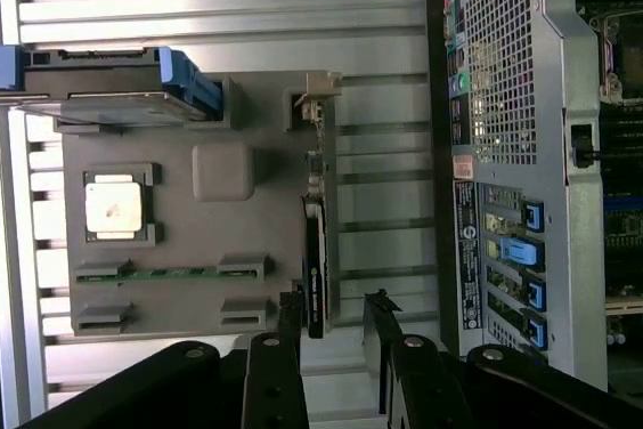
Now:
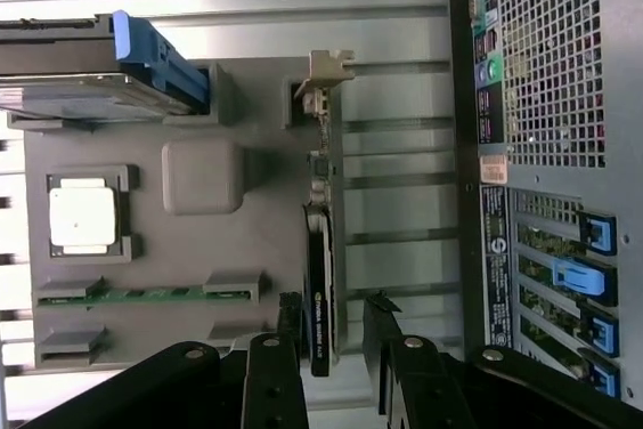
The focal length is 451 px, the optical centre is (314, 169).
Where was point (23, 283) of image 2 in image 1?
[61, 265]
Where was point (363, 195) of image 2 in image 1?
[353, 189]
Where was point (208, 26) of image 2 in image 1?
[219, 43]
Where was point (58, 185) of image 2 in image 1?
[93, 180]
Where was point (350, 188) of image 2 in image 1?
[342, 183]
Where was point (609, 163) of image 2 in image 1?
[539, 161]
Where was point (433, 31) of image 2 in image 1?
[414, 47]
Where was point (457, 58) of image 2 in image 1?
[433, 72]
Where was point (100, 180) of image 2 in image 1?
[129, 176]
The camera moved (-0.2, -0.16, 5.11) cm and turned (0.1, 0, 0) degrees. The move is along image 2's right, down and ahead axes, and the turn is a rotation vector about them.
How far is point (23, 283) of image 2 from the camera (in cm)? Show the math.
Match in image 1: (61, 265)
Lens distortion: small
Corrected for the turn = (61, 265) rotated by (-0.1, 0, 0) degrees = (61, 266)
Parallax in x = 61 - 23 = 38 px
Pixels from centre = 61 - 314 = -253 px
Depth = (focal length * move right - pixels from centre * move ahead) / parallax = (451 * (-0.2) - (-253) * 5.11) / 38 = (-90.2 - (-1292.83)) / 38 = 1202.63 / 38 = 31.6 cm
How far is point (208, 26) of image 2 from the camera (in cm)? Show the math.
Match in image 1: (219, 43)
Lens distortion: small
Corrected for the turn = (219, 43) rotated by (-0.1, 0, 0) degrees = (219, 44)
Parallax in y = 44 - 26 = 18 px
Pixels from centre = 44 - 169 = -125 px
Depth = (focal length * move down - pixels from centre * move ahead) / parallax = (451 * (-0.16) - (-125) * 5.11) / 18 = (-72.16 - (-638.75)) / 18 = 566.59 / 18 = 31.5 cm
